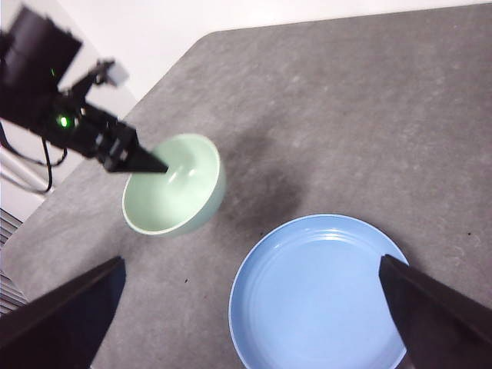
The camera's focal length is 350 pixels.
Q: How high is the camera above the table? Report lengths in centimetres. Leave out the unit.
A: 37.3
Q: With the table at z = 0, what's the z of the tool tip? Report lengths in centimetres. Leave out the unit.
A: 27.0
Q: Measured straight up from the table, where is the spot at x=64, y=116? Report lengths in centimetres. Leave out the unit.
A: 24.7
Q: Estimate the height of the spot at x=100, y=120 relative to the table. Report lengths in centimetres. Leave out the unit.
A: 22.0
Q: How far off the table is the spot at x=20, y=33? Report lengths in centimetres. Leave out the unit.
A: 32.4
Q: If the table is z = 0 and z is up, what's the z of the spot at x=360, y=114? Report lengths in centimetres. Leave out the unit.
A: 0.0
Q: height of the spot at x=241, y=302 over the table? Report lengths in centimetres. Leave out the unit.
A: 1.5
